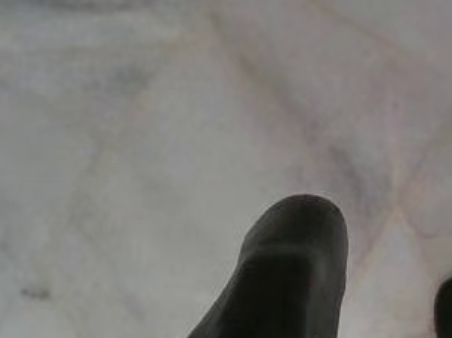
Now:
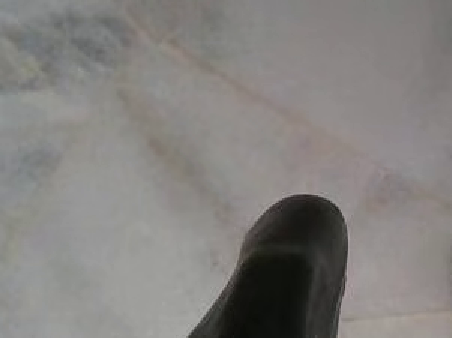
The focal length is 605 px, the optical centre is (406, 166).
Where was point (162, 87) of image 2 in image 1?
[254, 10]
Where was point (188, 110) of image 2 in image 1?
[278, 32]
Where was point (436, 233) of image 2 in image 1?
out of view
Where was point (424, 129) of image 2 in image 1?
out of view
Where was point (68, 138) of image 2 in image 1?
[160, 57]
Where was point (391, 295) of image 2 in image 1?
out of view
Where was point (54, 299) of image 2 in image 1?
[142, 212]
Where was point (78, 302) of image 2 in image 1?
[165, 215]
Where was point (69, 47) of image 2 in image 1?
out of view
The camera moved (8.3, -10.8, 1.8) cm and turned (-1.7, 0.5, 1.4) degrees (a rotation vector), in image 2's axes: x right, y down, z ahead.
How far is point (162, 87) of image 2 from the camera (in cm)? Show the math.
Match in image 1: (254, 10)
Lens distortion: small
With the camera's turn undone = (254, 10) rotated by (1.7, -0.5, -1.4) degrees = (243, -6)
Disparity in y = -6 - 87 = -93 px
Pixels from centre = -6 - 166 = -172 px
Depth = (focal length · move down - pixels from centre · move ahead) / disparity = (605 · (-10.8) - (-172) · 1.8) / (-93) = (-6534 - (-309.6)) / (-93) = -6224.4 / (-93) = 66.9 cm
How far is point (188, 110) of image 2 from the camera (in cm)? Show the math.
Match in image 1: (278, 32)
Lens distortion: small
With the camera's turn undone = (278, 32) rotated by (1.7, -0.5, -1.4) degrees = (268, 16)
Disparity in y = 16 - 110 = -94 px
Pixels from centre = 16 - 166 = -150 px
Depth = (focal length · move down - pixels from centre · move ahead) / disparity = (605 · (-10.8) - (-150) · 1.8) / (-94) = (-6534 - (-270)) / (-94) = -6264 / (-94) = 66.6 cm
